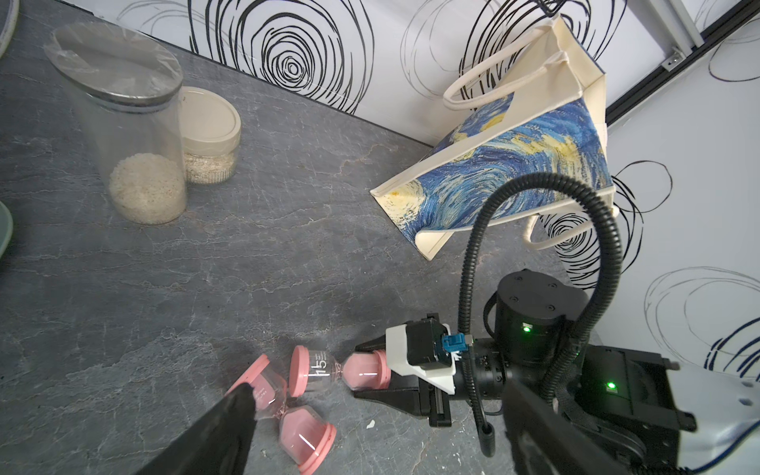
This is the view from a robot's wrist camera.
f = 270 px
the tall jar at (x=122, y=75) width, estimated (centimetres): 7.5
depth at the tall jar at (x=122, y=75) (centimetres): 18.0
the canvas bag depth from viewpoint (centimetres): 30.7
